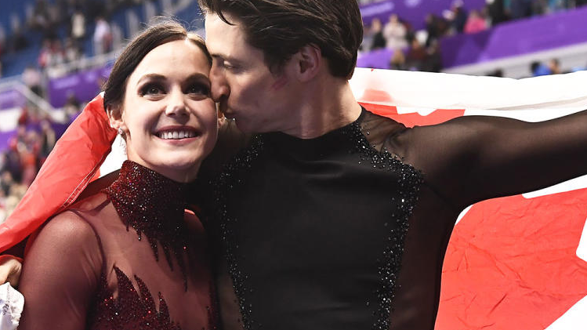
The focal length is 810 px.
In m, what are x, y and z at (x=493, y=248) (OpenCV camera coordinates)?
(0.66, 0.28, 2.70)

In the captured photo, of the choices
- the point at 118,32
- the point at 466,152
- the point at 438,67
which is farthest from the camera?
the point at 118,32

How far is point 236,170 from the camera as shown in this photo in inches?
84.6

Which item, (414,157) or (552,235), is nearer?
(414,157)

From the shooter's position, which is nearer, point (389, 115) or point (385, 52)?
point (389, 115)

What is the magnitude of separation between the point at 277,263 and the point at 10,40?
1927cm

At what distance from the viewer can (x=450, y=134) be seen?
76.8 inches

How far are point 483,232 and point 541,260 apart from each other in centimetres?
21

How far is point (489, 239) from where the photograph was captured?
2709 mm

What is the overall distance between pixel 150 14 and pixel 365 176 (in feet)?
51.7

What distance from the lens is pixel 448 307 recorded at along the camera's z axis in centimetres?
275

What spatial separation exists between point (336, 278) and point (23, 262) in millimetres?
742

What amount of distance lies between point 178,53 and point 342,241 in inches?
25.0

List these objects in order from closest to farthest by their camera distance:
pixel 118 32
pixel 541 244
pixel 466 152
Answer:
1. pixel 466 152
2. pixel 541 244
3. pixel 118 32

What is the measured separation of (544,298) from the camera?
8.63 feet

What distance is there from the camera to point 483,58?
33.9 feet

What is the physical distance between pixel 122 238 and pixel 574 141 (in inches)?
42.9

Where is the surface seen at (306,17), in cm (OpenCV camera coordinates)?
(3, -36, 201)

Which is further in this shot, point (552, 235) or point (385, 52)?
point (385, 52)

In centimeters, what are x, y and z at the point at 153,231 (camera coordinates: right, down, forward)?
(-35, 17, 205)

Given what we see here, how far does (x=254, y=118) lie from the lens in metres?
2.07

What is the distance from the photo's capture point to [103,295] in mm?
1922

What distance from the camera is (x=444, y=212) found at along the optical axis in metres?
2.01
